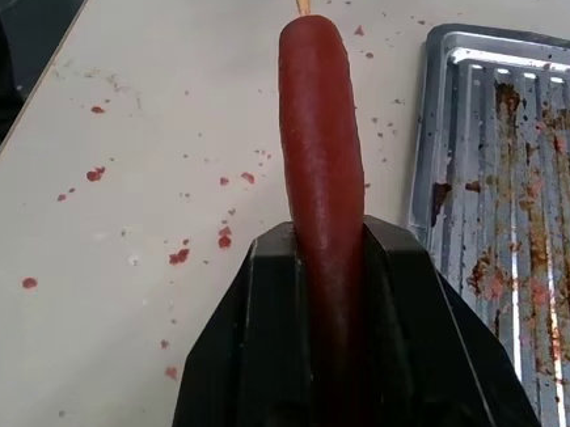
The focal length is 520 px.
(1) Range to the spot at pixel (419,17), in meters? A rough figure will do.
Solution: Approximately 0.26 meters.
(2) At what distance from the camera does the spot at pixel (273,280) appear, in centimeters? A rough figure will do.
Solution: Approximately 7 centimeters.
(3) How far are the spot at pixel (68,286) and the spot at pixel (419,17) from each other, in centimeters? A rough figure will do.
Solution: Approximately 21 centimeters.
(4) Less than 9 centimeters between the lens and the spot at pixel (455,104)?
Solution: No.
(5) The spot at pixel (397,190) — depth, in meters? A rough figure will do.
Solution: Approximately 0.20 meters.
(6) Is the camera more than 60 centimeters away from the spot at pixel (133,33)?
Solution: No.
